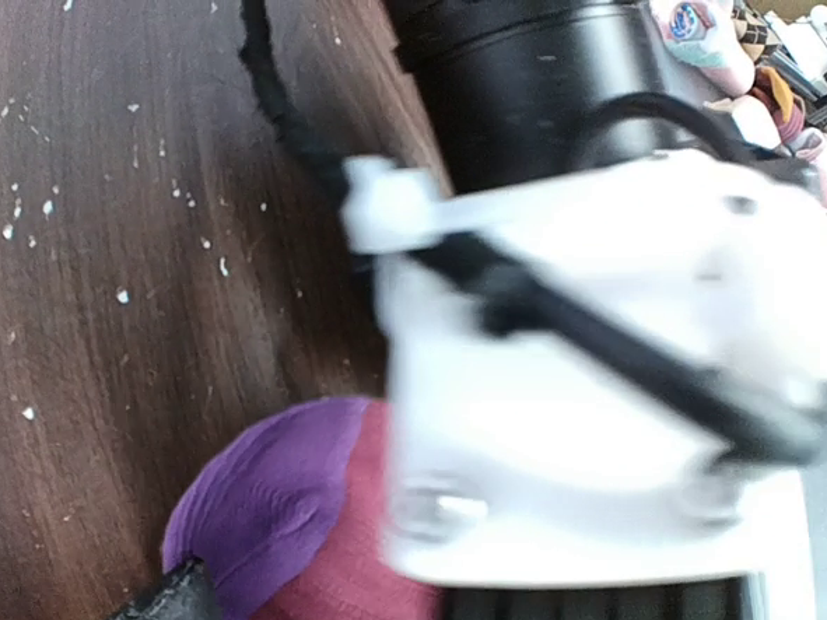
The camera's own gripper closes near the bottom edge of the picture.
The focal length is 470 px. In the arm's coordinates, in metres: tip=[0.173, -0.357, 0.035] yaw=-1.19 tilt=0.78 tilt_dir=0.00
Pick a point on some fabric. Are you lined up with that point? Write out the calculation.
Fabric: pixel (259, 511)
Going straight down, the gripper lands at: (386, 578)
Error right in the image ~ -0.032 m
Error up in the image ~ 0.016 m
Image right, in the arm's axes = (cos(yaw), sin(yaw)) = (cos(-1.19), sin(-1.19)) = (0.372, -0.928)
Image up, in the arm's axes = (-sin(yaw), cos(yaw)) = (0.928, 0.372)
Move = error right * image right + error up * image up = -0.032 * (0.372, -0.928) + 0.016 * (0.928, 0.372) = (0.003, 0.036) m
New position = tip + move = (0.173, -0.357) + (0.003, 0.036) = (0.176, -0.321) m
Length of the move = sqrt(0.003**2 + 0.036**2) = 0.036 m
Lined up (within 0.02 m)? 0.036 >= 0.02, so no
